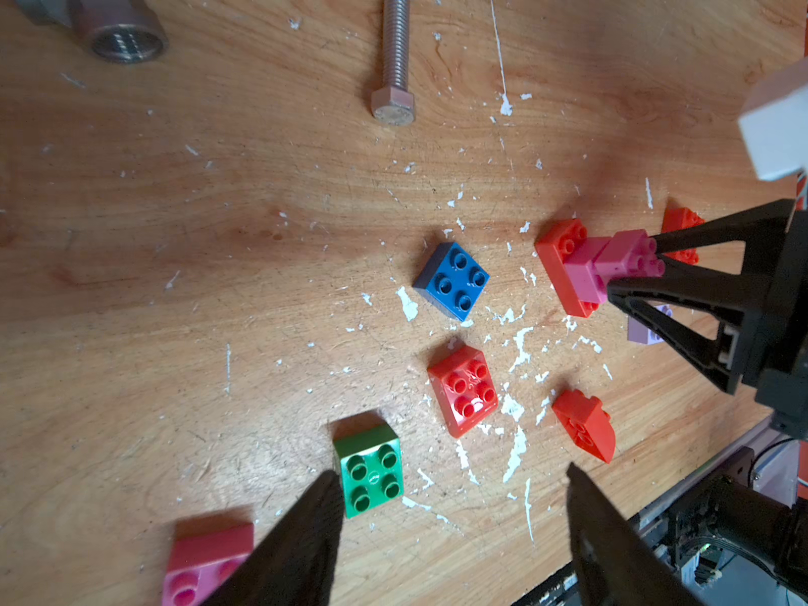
1. A point one quarter of the way from the metal nut near column 121, row 39 toward the green brick near column 371, row 470 lies on which side of the metal nut near column 121, row 39, right or left?
[a] left
[b] right
b
2. Which side of the image, left or right, is farther from the metal nut near column 121, row 39?
[a] right
[b] left
a
3. If you slide a card upward over the picture from the bottom, which of the metal nut near column 121, row 39 or the green brick near column 371, row 470 disappears sooner?
[a] the metal nut
[b] the green brick
b
4. If a gradient fades the image to black at its bottom edge, which of the green brick near column 371, row 470 or the metal nut near column 121, row 39 would be dimmed more?
[a] the green brick
[b] the metal nut
a
